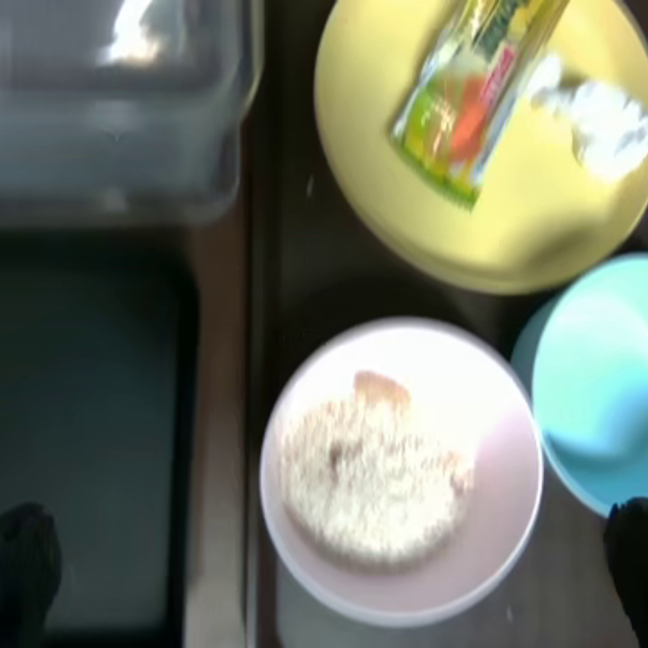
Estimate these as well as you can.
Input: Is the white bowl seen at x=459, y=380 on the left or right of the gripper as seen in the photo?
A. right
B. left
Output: A
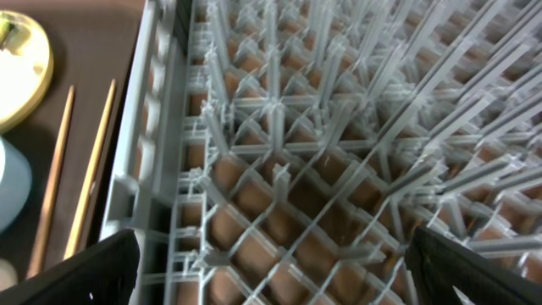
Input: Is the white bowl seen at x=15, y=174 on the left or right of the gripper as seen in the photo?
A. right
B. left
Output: B
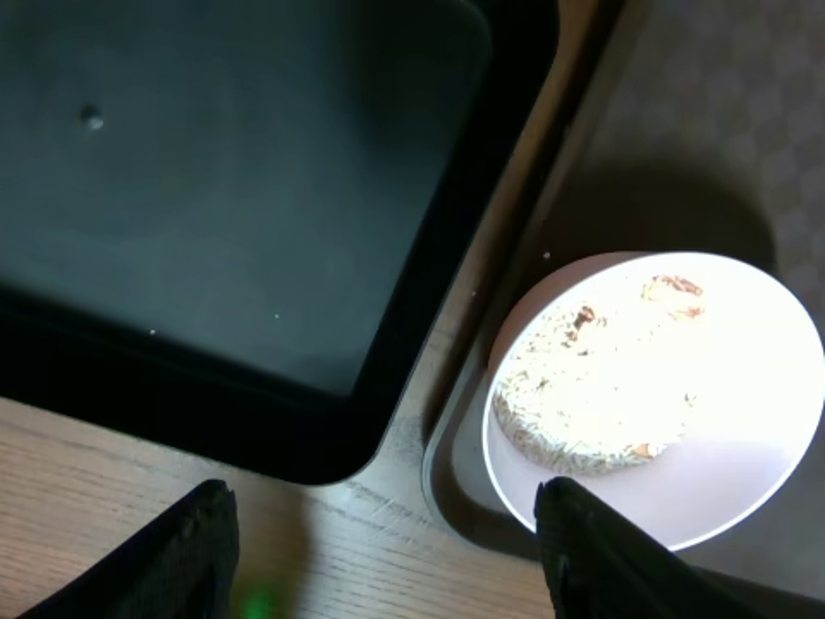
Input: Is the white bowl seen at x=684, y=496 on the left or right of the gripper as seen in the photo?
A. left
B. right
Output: B
